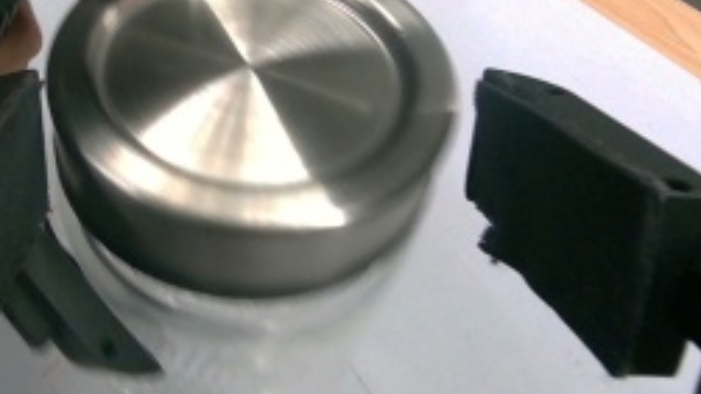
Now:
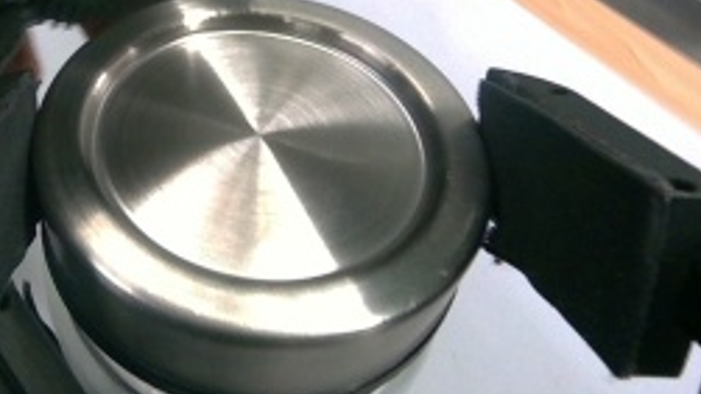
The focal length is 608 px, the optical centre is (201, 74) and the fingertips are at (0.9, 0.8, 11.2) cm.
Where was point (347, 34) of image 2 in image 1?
out of view
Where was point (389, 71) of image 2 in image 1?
[368, 10]
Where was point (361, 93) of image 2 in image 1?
[342, 30]
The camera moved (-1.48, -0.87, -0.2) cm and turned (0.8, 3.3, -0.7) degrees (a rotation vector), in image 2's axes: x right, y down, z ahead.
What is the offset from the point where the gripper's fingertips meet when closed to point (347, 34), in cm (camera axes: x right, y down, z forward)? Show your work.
Same point in image 1: out of view, so can't triangulate
Depth: about 11.2 cm
Right of the camera = (x - centre x) * depth / focal length = (347 - 201) * 11.2 / 608 = 2.7 cm
Down from the camera = (y - centre y) * depth / focal length = (34 - 74) * 11.2 / 608 = -0.7 cm
Offset = (right, down, depth) - fingertips = (2.7, -0.7, 11.2) - (0.9, 0.8, 11.2) = (1.8, -1.5, 0.0) cm
Between the fingers? maybe
